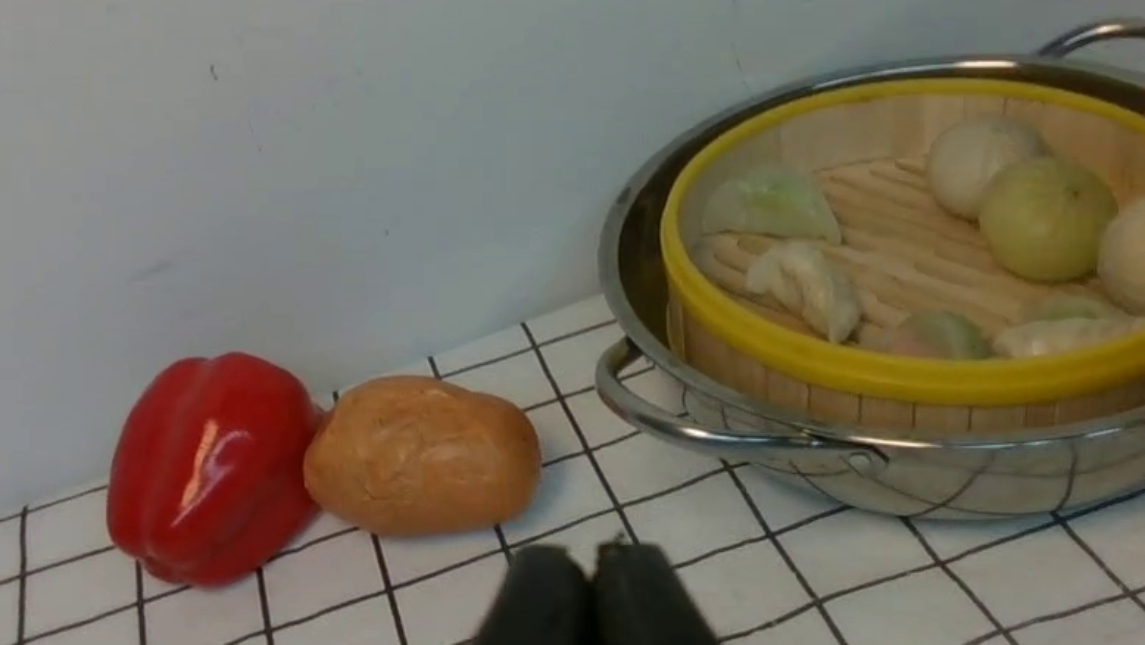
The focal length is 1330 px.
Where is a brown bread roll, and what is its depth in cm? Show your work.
Location: (423, 454)
Edge pixels: (317, 431), (532, 493)
Size in pixels = √((532 - 317)² + (493 - 431)²) = 224 px
Actual size ≈ 8.8 cm
Depth = focal length × actual size / size in pixels = 1330 × 8.8 / 224 = 52.3 cm
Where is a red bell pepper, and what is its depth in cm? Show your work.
Location: (208, 467)
Edge pixels: (208, 587), (220, 356)
Size in pixels = √((220 - 208)² + (587 - 356)²) = 231 px
Actual size ≈ 9.1 cm
Depth = focal length × actual size / size in pixels = 1330 × 9.1 / 231 = 52.4 cm
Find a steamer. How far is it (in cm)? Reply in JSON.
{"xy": [936, 252], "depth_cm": 56.4}
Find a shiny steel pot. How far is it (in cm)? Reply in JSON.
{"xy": [936, 467], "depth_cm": 44.9}
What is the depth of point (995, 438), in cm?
43.4
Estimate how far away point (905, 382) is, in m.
0.450
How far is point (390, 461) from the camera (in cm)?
50.2
